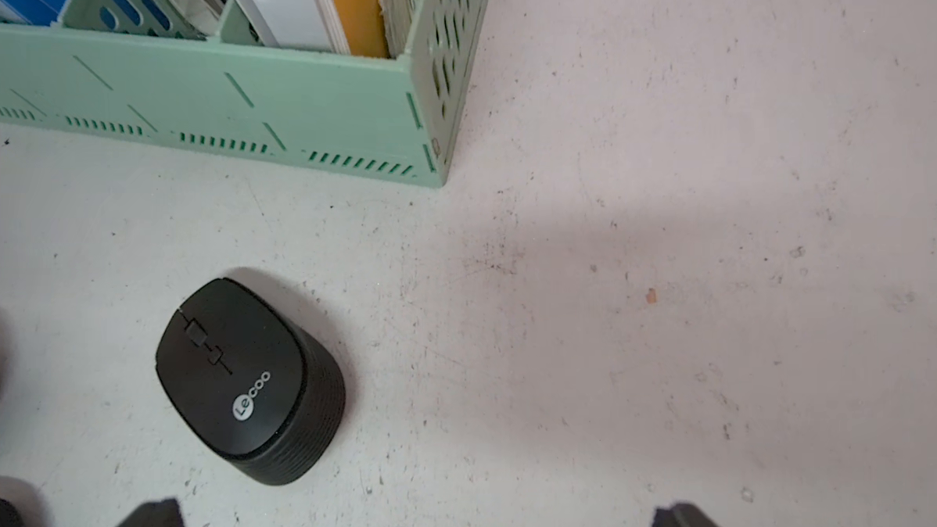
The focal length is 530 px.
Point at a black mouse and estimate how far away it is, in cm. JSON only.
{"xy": [250, 378], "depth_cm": 22.0}
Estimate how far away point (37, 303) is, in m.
0.289
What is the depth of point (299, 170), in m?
0.288
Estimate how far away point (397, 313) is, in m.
0.251
